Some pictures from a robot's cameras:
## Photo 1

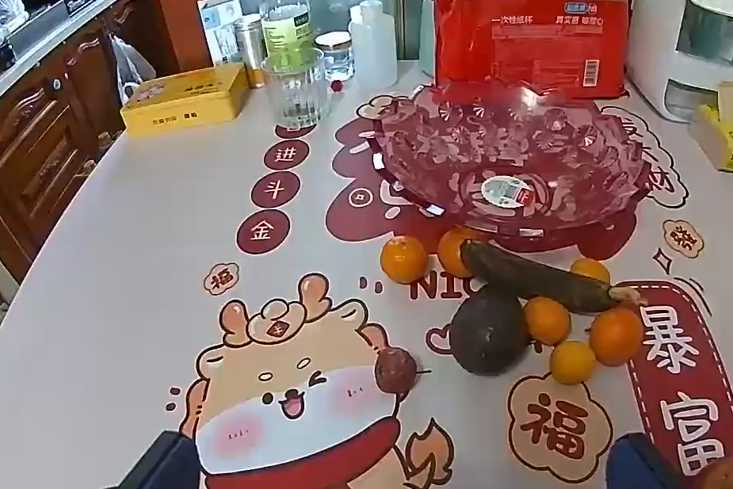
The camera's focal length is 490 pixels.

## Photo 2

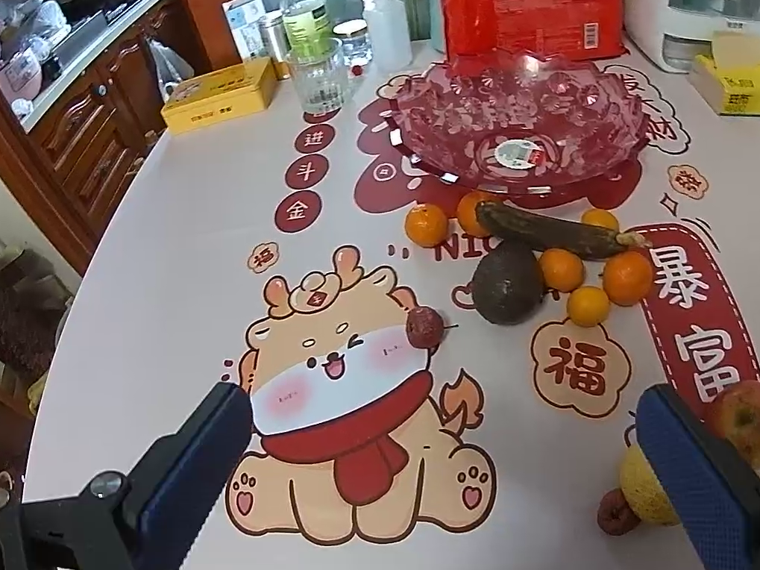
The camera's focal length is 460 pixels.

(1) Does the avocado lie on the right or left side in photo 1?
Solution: Right
